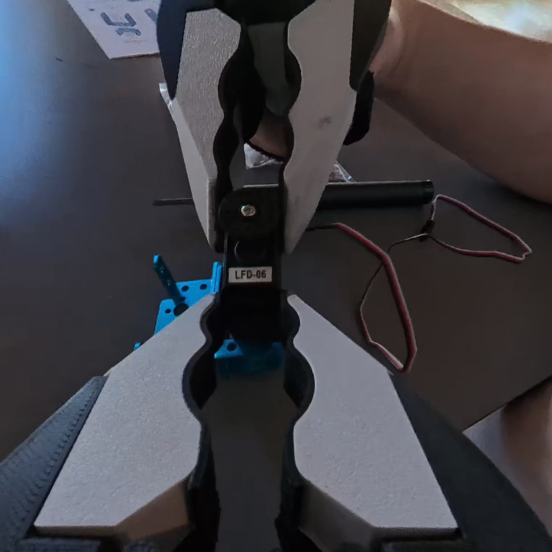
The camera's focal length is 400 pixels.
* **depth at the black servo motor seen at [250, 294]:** 140 millimetres
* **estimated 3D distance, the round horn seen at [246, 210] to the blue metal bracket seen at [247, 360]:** 58 millimetres
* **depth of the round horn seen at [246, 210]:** 149 millimetres
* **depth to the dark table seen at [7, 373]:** 170 millimetres
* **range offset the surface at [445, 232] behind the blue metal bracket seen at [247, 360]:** 135 millimetres
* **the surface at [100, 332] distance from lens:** 193 millimetres
